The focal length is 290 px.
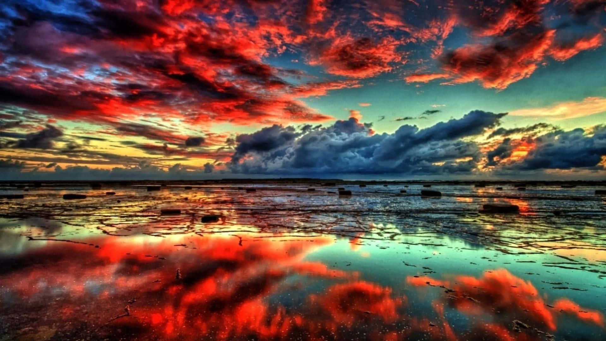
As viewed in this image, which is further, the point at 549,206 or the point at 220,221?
the point at 549,206

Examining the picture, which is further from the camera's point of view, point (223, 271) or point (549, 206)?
point (549, 206)

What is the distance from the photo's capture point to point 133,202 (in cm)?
3188

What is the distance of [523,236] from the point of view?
13125 mm

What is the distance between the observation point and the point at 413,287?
6613 mm

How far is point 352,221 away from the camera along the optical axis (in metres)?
17.6

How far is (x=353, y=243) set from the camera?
11375mm

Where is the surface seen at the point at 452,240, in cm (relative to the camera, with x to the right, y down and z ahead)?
(614, 288, 1205)

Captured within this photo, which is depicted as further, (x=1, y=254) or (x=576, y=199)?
(x=576, y=199)

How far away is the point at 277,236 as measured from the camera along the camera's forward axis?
41.6 ft

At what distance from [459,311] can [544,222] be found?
1668 cm

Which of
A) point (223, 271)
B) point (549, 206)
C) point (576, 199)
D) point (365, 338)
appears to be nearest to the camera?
point (365, 338)

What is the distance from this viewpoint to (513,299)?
6043 mm

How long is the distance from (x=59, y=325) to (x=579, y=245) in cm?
1590

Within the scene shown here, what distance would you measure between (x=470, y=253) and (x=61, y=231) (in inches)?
691

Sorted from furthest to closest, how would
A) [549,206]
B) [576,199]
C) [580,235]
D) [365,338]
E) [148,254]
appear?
[576,199] → [549,206] → [580,235] → [148,254] → [365,338]

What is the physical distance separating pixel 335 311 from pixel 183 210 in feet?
68.6

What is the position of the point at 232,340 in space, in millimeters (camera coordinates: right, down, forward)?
(-1049, 2533, 4391)

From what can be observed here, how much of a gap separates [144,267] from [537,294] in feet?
31.7

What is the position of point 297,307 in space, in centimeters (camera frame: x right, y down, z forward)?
(-11, 258, 556)

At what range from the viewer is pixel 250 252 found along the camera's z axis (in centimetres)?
988

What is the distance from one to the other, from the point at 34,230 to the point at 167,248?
894 cm

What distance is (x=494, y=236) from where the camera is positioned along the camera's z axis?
1309 cm
